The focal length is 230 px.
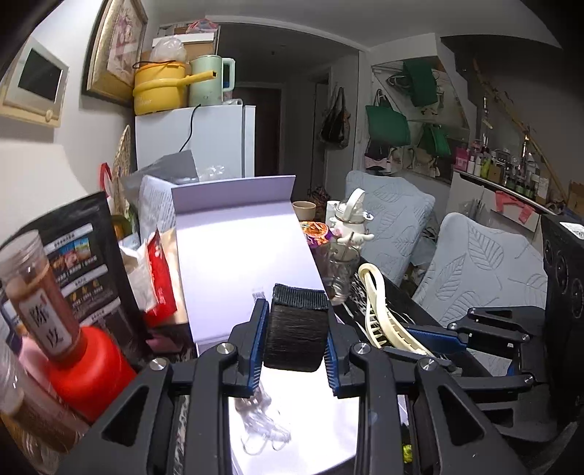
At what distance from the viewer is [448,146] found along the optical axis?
70.92 inches

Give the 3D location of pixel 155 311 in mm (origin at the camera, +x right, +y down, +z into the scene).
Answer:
(-201, 96, 279)

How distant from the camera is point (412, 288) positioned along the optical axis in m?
1.483

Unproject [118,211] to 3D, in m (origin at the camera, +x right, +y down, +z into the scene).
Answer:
(-0.395, -0.082, 0.399)

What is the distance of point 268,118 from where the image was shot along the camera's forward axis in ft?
10.724

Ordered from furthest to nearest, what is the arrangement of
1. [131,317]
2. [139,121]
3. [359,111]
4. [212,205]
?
[359,111], [139,121], [212,205], [131,317]

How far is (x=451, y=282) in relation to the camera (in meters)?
0.447

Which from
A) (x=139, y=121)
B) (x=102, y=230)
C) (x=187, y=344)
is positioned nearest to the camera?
(x=102, y=230)

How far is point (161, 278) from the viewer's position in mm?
292

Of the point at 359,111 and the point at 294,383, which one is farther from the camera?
the point at 359,111

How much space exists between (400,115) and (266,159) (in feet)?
8.197

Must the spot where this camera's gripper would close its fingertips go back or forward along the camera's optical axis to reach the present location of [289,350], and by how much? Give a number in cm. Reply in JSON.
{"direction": "back", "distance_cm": 4.5}

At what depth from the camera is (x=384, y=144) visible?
66.59 inches

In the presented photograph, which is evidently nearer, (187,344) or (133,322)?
(133,322)

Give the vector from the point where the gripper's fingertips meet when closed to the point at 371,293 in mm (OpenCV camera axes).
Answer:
(62, 1, 31)

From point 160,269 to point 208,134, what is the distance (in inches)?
26.87

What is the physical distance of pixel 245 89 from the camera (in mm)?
2911

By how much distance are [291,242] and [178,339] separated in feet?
0.834

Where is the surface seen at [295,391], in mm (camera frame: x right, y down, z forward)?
(7, 206, 272)

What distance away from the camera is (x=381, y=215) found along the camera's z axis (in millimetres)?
797

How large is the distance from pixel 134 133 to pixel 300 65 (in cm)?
264.9

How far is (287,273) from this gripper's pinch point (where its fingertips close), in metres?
0.233

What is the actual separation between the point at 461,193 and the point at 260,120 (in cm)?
314.4

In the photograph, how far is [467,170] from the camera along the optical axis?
3.934ft

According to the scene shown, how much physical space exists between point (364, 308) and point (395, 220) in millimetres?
434

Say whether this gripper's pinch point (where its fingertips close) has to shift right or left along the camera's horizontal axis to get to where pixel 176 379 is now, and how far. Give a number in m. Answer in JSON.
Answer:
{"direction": "left", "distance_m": 0.041}

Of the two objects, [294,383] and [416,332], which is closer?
[416,332]
